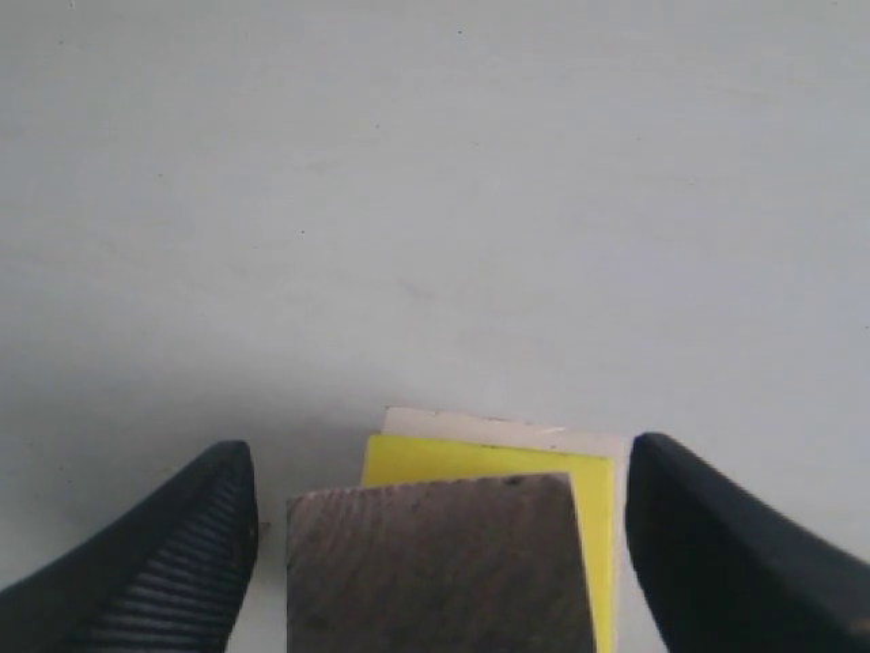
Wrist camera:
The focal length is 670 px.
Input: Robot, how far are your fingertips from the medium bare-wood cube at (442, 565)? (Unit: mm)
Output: ~15 mm
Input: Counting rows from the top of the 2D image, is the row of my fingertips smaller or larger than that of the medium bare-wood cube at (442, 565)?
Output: smaller
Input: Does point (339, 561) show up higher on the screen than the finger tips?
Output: no
